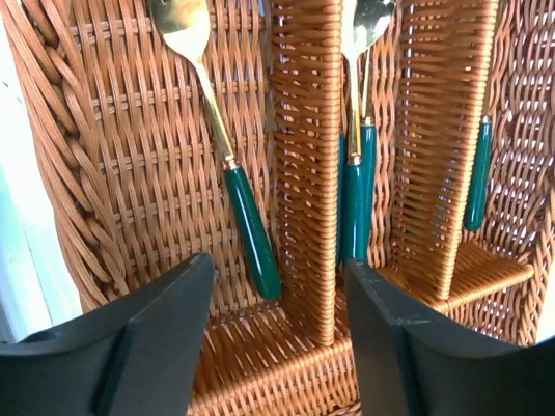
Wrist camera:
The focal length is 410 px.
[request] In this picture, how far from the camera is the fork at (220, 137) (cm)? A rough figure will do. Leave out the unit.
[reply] 19
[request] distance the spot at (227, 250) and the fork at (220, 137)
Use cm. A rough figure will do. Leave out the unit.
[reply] 6
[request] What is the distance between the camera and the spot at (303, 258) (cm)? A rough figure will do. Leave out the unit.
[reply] 21
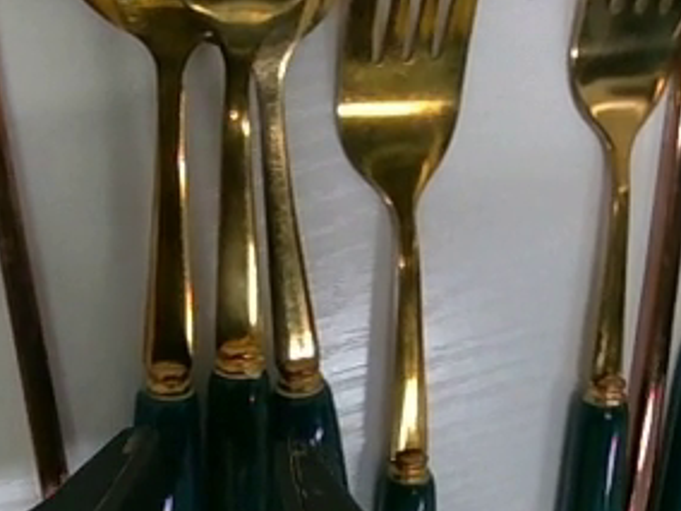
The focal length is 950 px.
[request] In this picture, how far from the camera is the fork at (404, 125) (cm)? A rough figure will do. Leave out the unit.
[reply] 17
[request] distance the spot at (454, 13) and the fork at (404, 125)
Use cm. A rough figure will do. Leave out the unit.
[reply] 2
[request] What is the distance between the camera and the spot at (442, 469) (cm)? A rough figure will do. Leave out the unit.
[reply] 19
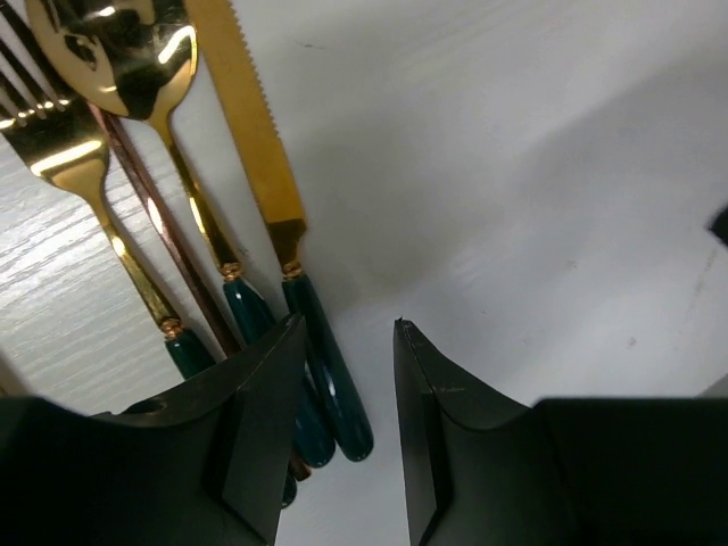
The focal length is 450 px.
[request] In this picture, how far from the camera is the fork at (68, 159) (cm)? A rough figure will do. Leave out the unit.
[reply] 13
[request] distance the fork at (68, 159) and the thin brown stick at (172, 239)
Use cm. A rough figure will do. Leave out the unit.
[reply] 4
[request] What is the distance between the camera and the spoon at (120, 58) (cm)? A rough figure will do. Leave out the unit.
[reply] 12
